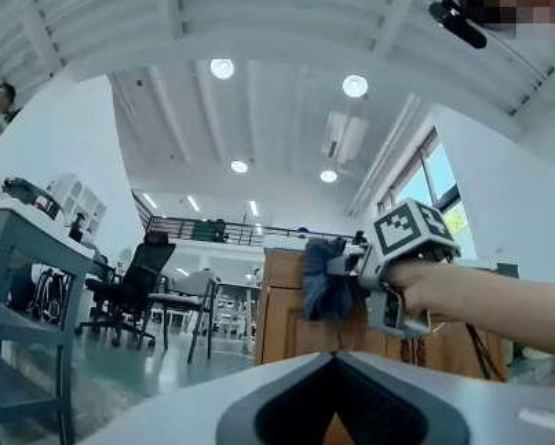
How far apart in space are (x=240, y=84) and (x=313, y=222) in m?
4.895

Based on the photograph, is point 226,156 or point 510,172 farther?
point 226,156

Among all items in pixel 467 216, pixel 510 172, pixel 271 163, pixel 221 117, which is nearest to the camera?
pixel 510 172

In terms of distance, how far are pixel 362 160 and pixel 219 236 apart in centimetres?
542.6

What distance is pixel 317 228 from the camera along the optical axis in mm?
7279

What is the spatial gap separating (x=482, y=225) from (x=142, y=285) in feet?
12.879

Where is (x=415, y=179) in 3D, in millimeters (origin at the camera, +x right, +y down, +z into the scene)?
(3368, -1186, 4457)

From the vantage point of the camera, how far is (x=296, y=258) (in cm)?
37.3

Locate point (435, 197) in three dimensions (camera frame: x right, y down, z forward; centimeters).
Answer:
(323.1, -62.7, 353.0)

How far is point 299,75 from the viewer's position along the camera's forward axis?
15.811 ft

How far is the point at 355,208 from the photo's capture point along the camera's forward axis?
7188mm

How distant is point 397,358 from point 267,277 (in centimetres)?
28.5

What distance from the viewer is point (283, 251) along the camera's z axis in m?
0.381

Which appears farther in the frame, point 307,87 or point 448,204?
point 307,87

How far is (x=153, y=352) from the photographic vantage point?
1.415m

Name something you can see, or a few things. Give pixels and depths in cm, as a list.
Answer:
- cloth (325, 280): 32.1 cm
- cabinet (291, 335): 31.6 cm

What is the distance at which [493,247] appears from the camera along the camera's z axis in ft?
5.645

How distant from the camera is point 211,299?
65.89 inches
